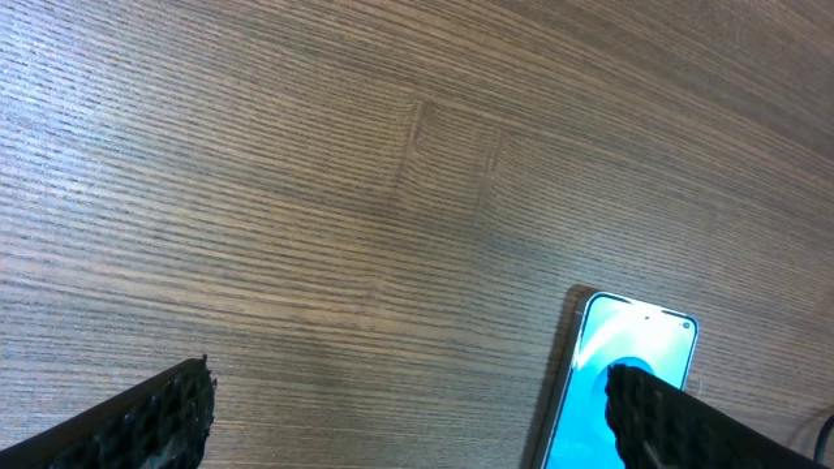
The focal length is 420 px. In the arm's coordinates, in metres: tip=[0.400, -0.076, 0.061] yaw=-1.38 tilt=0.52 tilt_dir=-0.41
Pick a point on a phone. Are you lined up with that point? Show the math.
Phone: at (627, 331)
Going straight down, the gripper lands at: (357, 314)
Error right in the picture ~ 0.127 m
Error up in the picture ~ -0.014 m
Picture right, in the arm's axes = (cos(yaw), sin(yaw)) = (cos(-1.38), sin(-1.38)) = (0.190, -0.982)
Picture up, in the arm's axes = (-sin(yaw), cos(yaw)) = (0.982, 0.190)
Move = error right * picture right + error up * picture up = 0.127 * (0.190, -0.982) + (-0.014) * (0.982, 0.190) = (0.010, -0.127) m
New position = tip + move = (0.400, -0.076) + (0.010, -0.127) = (0.410, -0.203) m
Distance to move = sqrt(0.010**2 + (-0.127)**2) = 0.127 m
Lined up (within 0.02 m)? 0.127 >= 0.02, so no
